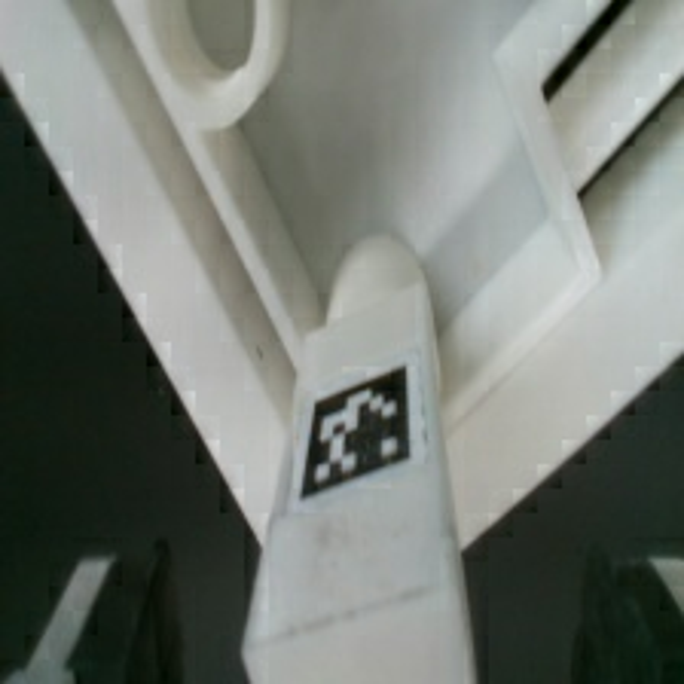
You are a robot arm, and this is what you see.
Let me know the depth of the surface at (661, 251).
0.11 metres.
The surface at (523, 178) — depth?
0.14 metres.
Camera distance of the surface at (532, 401)?
0.12 metres.
What depth would a depth sensor at the camera report for the surface at (230, 53)?
0.13 metres.
